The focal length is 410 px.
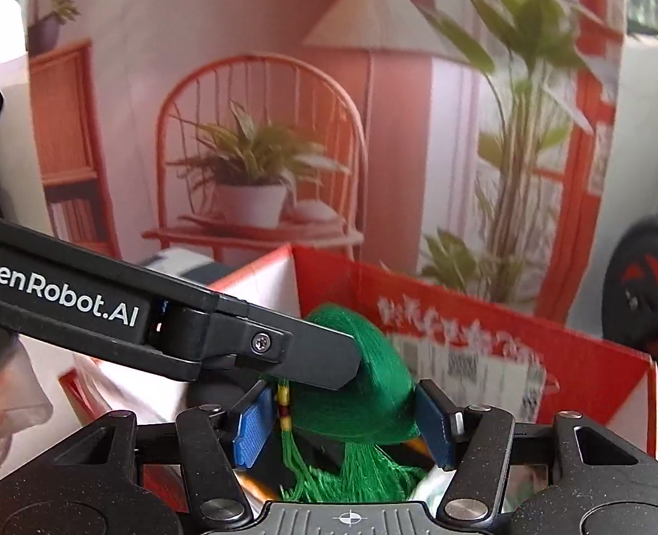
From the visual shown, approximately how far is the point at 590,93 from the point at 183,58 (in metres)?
0.771

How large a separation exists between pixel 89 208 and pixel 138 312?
90.2 centimetres

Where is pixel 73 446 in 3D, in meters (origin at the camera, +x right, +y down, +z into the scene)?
(-0.053, 0.036, 0.067)

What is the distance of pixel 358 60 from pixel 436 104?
160mm

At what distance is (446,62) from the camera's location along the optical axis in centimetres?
64.4

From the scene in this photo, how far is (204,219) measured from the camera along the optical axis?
822mm

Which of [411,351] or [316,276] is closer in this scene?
[411,351]

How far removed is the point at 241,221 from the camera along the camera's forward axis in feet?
2.689

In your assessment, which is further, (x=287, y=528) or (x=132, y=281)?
(x=132, y=281)

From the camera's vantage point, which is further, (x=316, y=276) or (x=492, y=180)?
(x=492, y=180)

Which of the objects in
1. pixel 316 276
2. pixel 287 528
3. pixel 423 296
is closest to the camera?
pixel 287 528

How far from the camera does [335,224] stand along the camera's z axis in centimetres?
81.1

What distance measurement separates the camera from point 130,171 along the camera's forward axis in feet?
2.551

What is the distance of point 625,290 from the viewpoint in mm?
916

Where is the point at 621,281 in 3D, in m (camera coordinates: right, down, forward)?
(0.805, 0.026, 0.935)

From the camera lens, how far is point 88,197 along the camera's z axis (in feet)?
2.631

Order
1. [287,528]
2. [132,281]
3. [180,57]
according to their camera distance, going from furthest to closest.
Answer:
[180,57]
[132,281]
[287,528]

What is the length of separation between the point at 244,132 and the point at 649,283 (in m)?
1.006

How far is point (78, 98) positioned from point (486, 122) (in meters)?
0.817

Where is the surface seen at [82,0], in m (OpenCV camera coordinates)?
(-0.508, -0.554, 0.603)

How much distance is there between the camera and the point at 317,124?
0.721 meters

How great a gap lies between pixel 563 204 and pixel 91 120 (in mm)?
983

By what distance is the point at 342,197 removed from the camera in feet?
2.572
